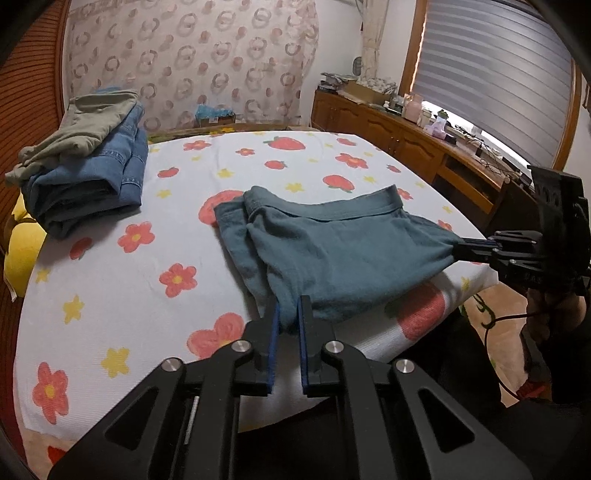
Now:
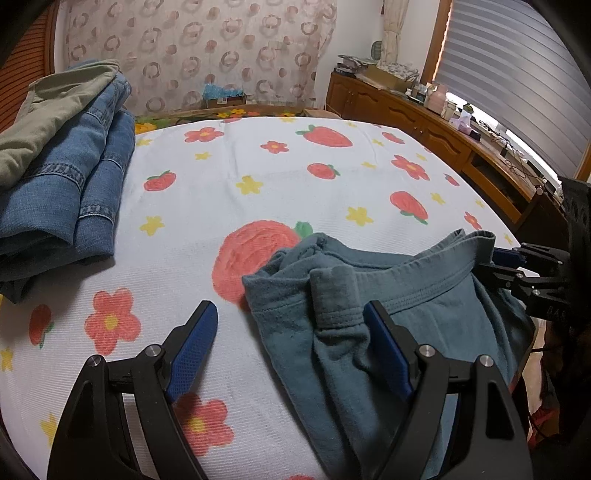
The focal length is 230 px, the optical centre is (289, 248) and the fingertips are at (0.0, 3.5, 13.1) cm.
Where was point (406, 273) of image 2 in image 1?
[313, 209]
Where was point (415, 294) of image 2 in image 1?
[317, 215]
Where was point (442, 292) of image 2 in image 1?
[343, 218]
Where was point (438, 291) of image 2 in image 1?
[339, 217]
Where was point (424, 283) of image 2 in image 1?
[327, 212]
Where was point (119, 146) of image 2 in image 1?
[141, 150]
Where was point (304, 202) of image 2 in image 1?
[258, 181]
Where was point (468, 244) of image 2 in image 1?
[372, 196]
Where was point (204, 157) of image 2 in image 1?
[197, 159]
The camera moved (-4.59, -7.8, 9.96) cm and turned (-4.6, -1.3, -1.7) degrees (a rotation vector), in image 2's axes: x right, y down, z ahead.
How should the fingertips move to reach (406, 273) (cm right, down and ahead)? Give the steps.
In image 1: (313, 209)
Lens distortion: too large to triangulate
Estimated depth: about 14.0 cm
Right of the camera: about 7.9 cm
Down from the camera: about 1.7 cm
Offset = (right, down, depth) - fingertips = (7.9, 1.7, 14.0) - (0.0, 3.5, 13.1) = (7.9, -1.8, 0.9) cm
If I closed now, would that point be between the fingertips? no
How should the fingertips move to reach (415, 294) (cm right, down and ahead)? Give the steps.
In image 1: (317, 215)
Lens distortion: noticeable, but triangulation still works here
Without the rotation = (317, 215) rotated by (4.6, 1.3, 1.7) degrees = (324, 197)
Disparity in y = 197 - 294 = -97 px
Pixels from centre = 197 - 248 = -51 px
Depth = (focal length * move down - pixels from centre * move ahead) / disparity = (230 * (-7.8) - (-51) * 9.96) / (-97) = (-1794 - (-507.96)) / (-97) = -1286.04 / (-97) = 13.3 cm
Right of the camera: about 8.3 cm
Down from the camera: about 3.0 cm
Offset = (right, down, depth) - fingertips = (8.3, 3.0, 13.3) - (0.0, 3.5, 13.1) = (8.3, -0.5, 0.2) cm
If I closed now, would that point be between the fingertips? no
